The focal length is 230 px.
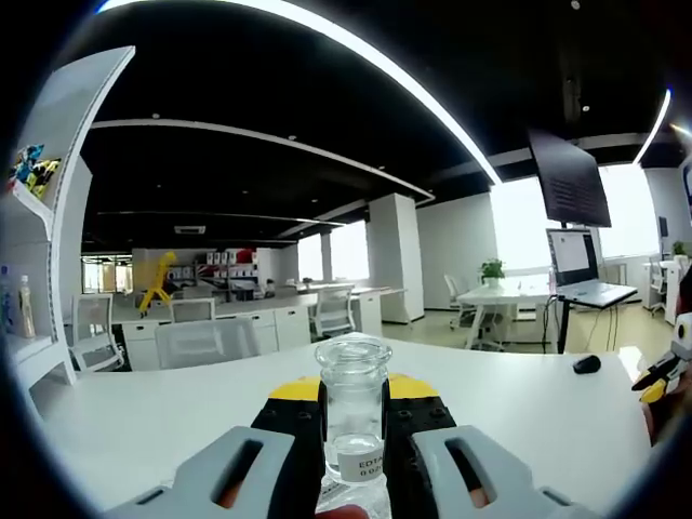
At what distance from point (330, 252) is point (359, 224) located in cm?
108.1

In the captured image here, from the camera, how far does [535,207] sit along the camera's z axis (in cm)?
341.0

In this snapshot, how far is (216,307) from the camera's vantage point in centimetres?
229.2

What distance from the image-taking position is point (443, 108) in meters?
1.74

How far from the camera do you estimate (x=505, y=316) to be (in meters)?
2.26

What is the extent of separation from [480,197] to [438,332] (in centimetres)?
310.2

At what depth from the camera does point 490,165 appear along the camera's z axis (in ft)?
9.63

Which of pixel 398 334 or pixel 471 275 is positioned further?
pixel 471 275

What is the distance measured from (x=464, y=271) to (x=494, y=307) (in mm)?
2560

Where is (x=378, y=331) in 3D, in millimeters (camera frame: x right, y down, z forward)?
(368, 982, 3186)

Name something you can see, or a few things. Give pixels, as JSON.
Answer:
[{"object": "clear glass reagent bottle", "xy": [354, 406]}, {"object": "laptop", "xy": [579, 265]}]

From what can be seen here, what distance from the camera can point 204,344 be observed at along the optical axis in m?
0.74

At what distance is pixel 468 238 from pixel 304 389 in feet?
17.09

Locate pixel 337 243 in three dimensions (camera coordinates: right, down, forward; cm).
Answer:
(-41.6, -51.9, 610.6)

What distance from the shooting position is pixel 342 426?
0.09 meters

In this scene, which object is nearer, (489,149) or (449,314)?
(489,149)

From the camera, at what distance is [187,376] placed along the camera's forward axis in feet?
1.78

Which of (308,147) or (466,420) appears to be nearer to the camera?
(466,420)
